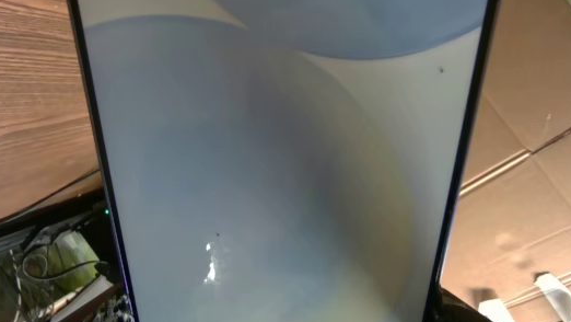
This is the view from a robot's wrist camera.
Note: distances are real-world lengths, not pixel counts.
spatial distance the spot at column 106, row 275 to the spot at column 164, row 310: 20 inches
the spot at column 177, row 90 z distance from camera: 3 inches
distance from the spot at column 463, row 276 to the spot at column 289, row 232: 39 inches
more remote of the spot at column 463, row 276 and the spot at column 295, row 241: The spot at column 463, row 276
depth diff the spot at column 106, row 275 - the spot at column 174, row 226: 17 inches
range the spot at column 174, row 226 to the spot at column 295, row 241: 1 inch
